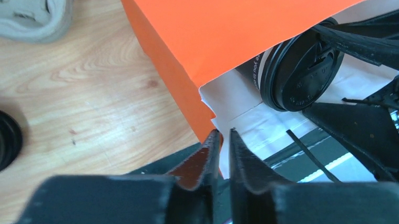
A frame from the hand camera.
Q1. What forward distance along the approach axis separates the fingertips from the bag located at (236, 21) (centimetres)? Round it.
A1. The bag located at (236, 21): 4 centimetres.

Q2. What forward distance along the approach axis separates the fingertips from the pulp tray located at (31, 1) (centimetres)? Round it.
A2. The pulp tray located at (31, 1): 19 centimetres.

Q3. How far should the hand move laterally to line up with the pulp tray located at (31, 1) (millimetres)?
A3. Looks like 237 millimetres left.

